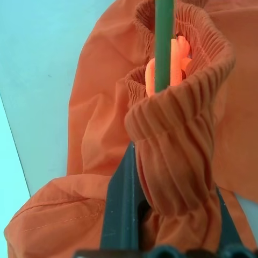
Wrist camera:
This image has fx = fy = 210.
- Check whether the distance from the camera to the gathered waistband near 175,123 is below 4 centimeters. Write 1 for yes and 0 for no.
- 0
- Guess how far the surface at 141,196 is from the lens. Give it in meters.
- Approximately 0.065 meters
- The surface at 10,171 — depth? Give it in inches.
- Approximately 9.9 inches
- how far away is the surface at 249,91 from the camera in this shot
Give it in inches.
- Approximately 6.6 inches
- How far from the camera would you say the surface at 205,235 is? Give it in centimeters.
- Approximately 6.6 centimeters
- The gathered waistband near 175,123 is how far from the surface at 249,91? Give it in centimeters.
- Approximately 13.3 centimeters
